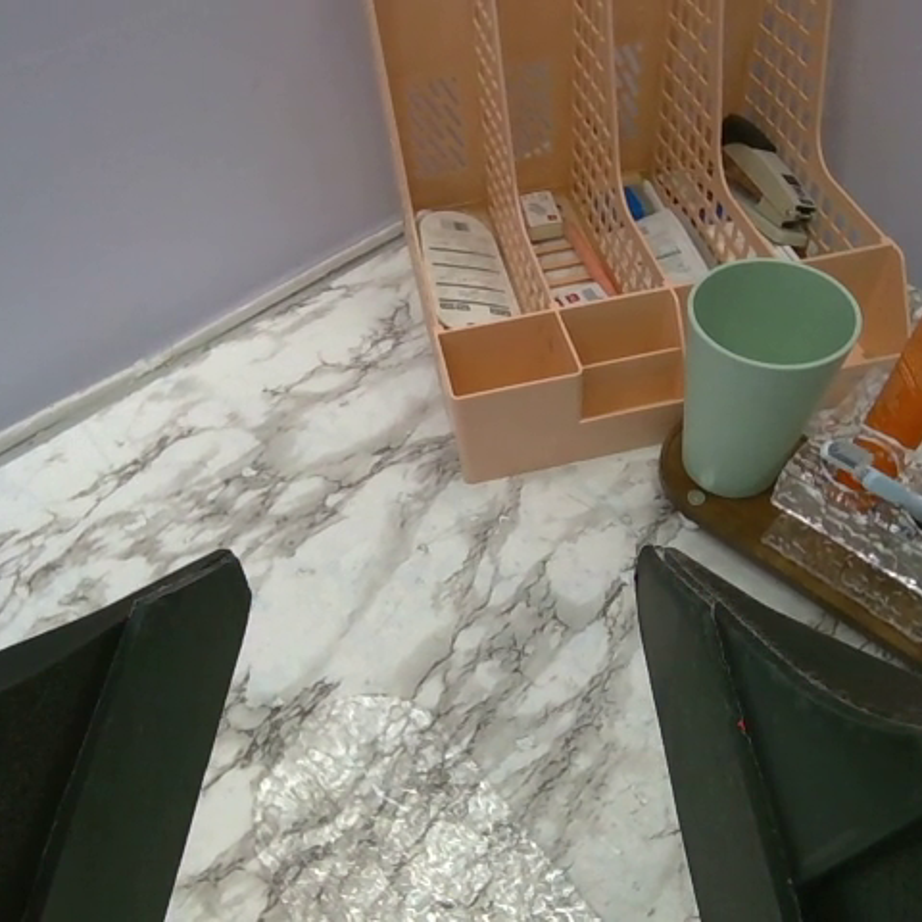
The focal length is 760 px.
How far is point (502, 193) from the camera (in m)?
0.62
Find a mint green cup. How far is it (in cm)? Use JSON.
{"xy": [773, 325], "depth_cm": 43.6}
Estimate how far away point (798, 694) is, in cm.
7.9
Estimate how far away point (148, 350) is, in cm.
65.3
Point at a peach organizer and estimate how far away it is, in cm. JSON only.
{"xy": [527, 129], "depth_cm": 66.8}
